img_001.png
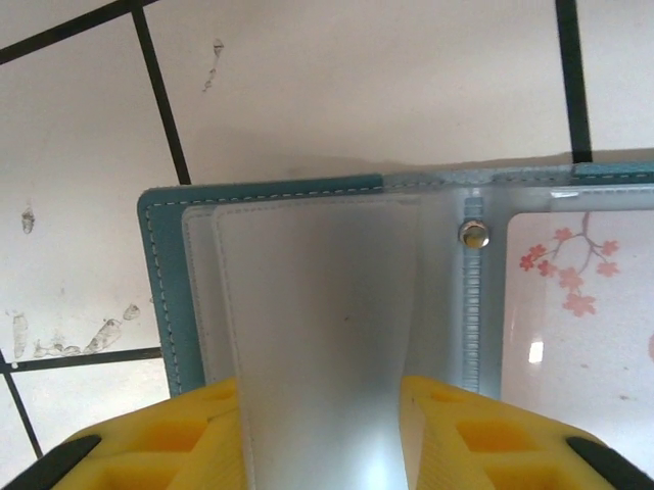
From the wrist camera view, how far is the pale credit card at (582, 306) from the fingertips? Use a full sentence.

The gap between the jaw tips and the pale credit card at (582, 306) is about 0.063 meters.

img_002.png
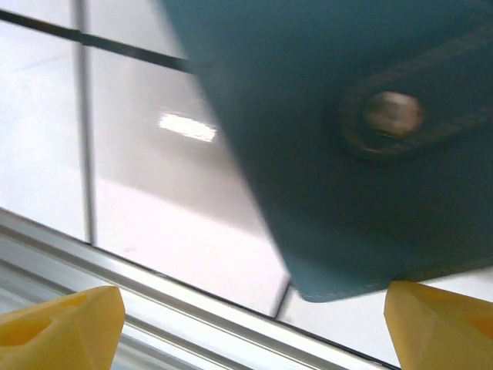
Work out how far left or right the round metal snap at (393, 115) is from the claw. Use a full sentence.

The sideways correction needed to align the end effector with the round metal snap at (393, 115) is 0.040 meters right.

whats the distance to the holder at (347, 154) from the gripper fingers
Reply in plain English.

Straight-line range from the fingertips to the holder at (347, 154): 0.053 meters.

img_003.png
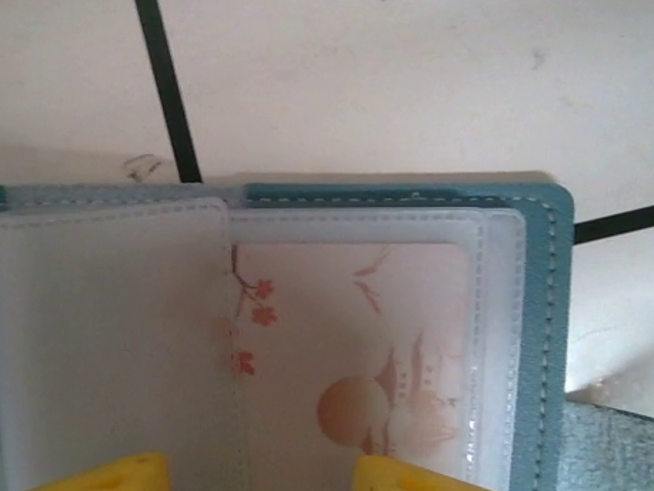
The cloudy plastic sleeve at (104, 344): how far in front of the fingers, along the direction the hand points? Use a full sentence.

Along the gripper's pointing direction, the cloudy plastic sleeve at (104, 344) lies ahead of the fingertips by 0.010 meters.

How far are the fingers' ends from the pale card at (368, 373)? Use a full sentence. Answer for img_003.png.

Distance from the claw tips to the pale card at (368, 373) is estimated at 0.026 meters.

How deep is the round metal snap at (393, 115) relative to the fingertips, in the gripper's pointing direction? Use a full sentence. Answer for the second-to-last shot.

The approach-axis offset between the TCP and the round metal snap at (393, 115) is 0.019 meters.

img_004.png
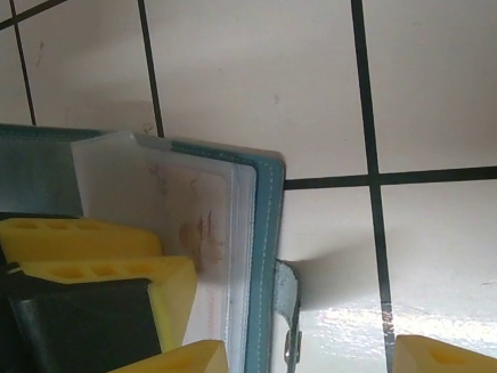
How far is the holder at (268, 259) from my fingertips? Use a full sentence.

The gap from the gripper tips to the holder at (268, 259) is around 0.087 meters.

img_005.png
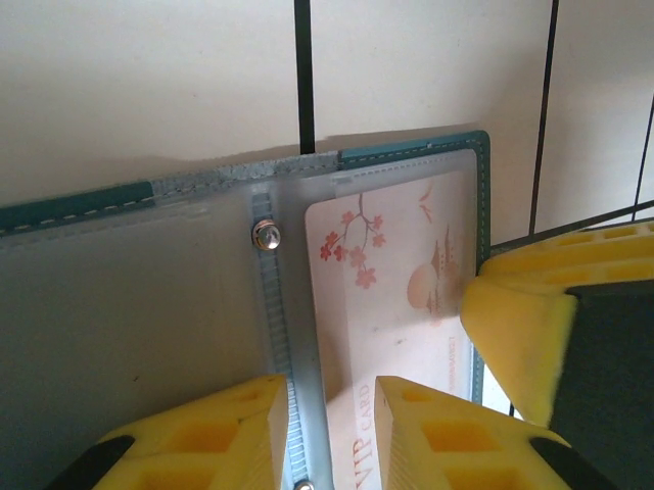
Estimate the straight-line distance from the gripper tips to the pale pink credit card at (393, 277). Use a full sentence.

Measured from the fingertips, the pale pink credit card at (393, 277) is 0.034 meters away.

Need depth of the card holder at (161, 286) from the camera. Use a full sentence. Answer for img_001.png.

Along the camera's viewing axis, the card holder at (161, 286) is 0.113 meters out.

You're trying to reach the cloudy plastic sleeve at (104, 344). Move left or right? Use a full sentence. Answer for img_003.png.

The cloudy plastic sleeve at (104, 344) lies to the gripper's left.

